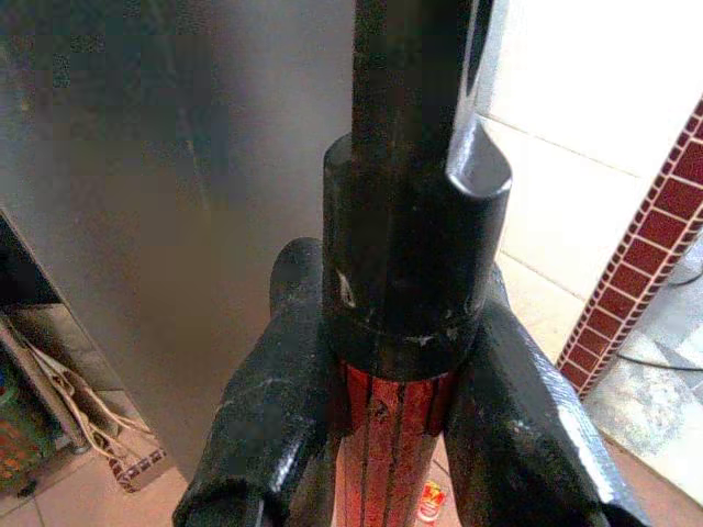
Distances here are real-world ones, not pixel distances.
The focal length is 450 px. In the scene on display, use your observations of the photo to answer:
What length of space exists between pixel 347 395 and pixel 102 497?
3.044 feet

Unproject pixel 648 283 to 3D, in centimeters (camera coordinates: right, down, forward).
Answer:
(41.9, 3.5, 63.3)

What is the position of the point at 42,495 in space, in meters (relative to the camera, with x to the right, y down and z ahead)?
(-0.561, 0.422, 0.786)

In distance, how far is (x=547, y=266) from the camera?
772 millimetres

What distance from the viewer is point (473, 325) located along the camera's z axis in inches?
2.54

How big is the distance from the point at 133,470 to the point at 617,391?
940 mm

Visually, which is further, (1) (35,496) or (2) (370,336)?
(1) (35,496)

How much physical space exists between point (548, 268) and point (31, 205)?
72.9 cm

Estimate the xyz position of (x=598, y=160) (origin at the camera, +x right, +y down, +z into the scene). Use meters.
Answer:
(0.339, -0.139, 0.620)

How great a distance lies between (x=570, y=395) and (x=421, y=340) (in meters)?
0.022

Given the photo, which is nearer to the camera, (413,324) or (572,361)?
(413,324)

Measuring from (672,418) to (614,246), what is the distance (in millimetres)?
450

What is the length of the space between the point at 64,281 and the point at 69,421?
0.546 meters

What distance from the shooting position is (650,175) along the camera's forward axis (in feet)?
1.872

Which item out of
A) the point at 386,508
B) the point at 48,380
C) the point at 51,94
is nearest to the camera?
the point at 386,508

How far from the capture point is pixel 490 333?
0.221ft

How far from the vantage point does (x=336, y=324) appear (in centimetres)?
6.5

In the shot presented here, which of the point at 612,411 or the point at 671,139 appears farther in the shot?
the point at 612,411

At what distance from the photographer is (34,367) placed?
68.9 centimetres

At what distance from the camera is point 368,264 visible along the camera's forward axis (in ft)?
0.187

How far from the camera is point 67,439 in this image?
80.4cm

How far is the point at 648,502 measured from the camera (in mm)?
753

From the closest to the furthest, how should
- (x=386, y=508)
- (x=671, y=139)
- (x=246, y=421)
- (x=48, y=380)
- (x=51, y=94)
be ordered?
1. (x=246, y=421)
2. (x=386, y=508)
3. (x=51, y=94)
4. (x=671, y=139)
5. (x=48, y=380)
